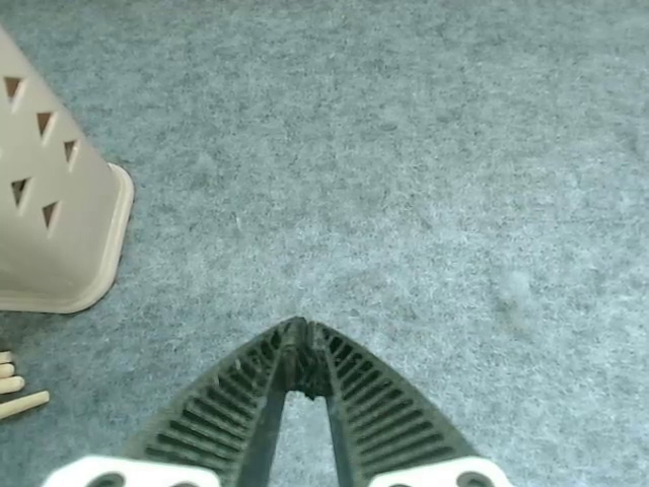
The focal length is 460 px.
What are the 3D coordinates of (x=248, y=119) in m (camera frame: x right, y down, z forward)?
(-0.044, -0.063, 0.231)

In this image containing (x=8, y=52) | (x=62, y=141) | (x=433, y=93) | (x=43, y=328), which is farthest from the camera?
(x=433, y=93)

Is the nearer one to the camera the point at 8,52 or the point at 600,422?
the point at 8,52

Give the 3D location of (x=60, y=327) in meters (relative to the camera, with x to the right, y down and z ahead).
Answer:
(-0.113, 0.034, 0.189)

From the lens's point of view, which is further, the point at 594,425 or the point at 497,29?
the point at 497,29

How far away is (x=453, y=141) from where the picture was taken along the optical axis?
8.85 inches

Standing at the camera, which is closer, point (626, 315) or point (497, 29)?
point (626, 315)

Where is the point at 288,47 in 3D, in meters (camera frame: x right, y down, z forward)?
(-0.026, -0.108, 0.251)

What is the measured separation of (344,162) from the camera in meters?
0.220

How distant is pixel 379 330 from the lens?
0.612 feet

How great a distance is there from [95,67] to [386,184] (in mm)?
169

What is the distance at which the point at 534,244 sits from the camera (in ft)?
0.662

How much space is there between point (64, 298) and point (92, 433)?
0.177 ft

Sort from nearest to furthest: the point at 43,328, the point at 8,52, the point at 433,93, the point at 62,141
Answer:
1. the point at 8,52
2. the point at 62,141
3. the point at 43,328
4. the point at 433,93

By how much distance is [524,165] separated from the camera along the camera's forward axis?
219 millimetres

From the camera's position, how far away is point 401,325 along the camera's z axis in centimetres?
18.7

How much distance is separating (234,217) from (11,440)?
0.396 feet

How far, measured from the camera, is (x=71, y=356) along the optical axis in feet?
0.603

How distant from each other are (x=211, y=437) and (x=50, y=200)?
0.385ft

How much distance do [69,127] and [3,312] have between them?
0.086 meters

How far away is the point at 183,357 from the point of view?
0.601 feet

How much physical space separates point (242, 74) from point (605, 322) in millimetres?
208

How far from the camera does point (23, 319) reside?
0.624 feet
